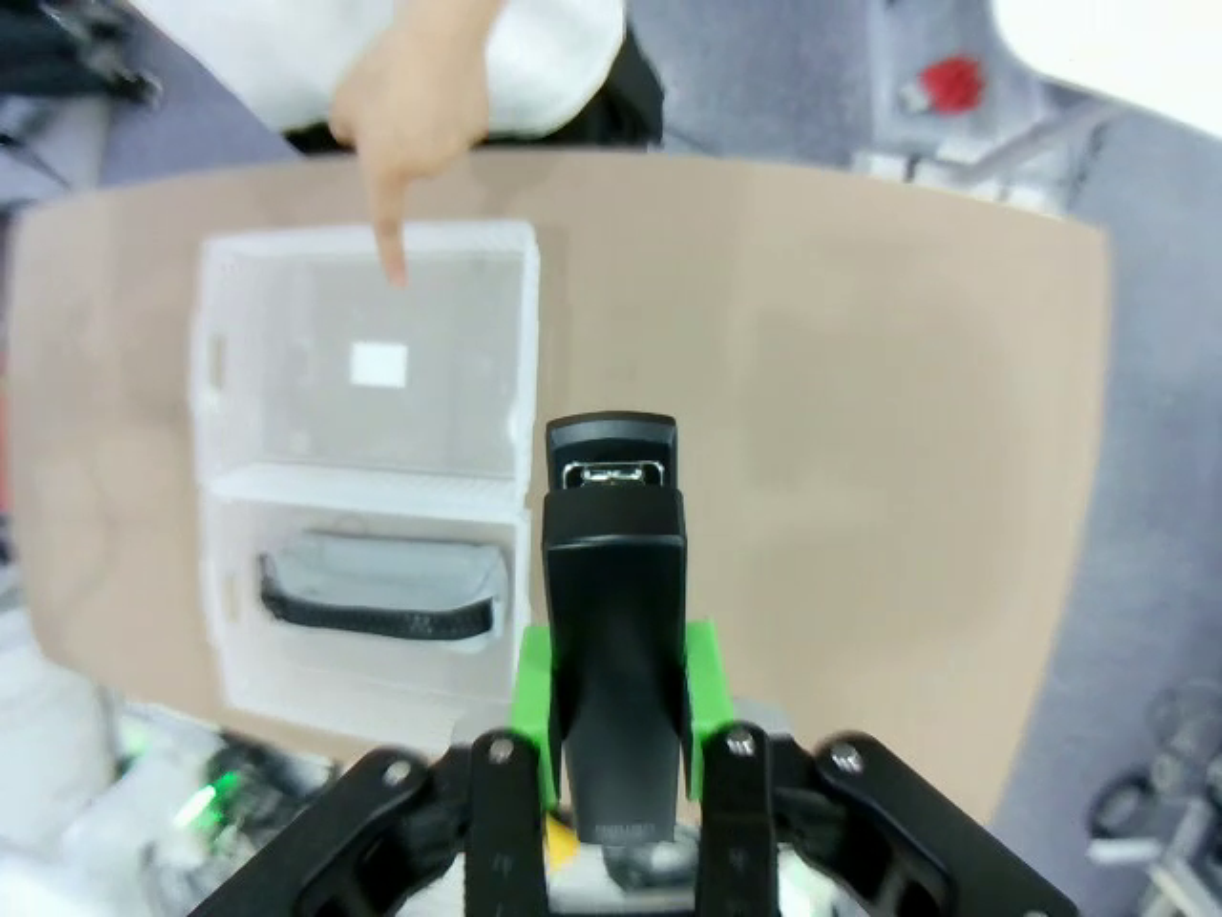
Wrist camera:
Any idea how wide the black stapler at <615, 631> is (mm)? 24mm
What's the depth of the black stapler at <615, 631> in this frame (mm)? 123mm
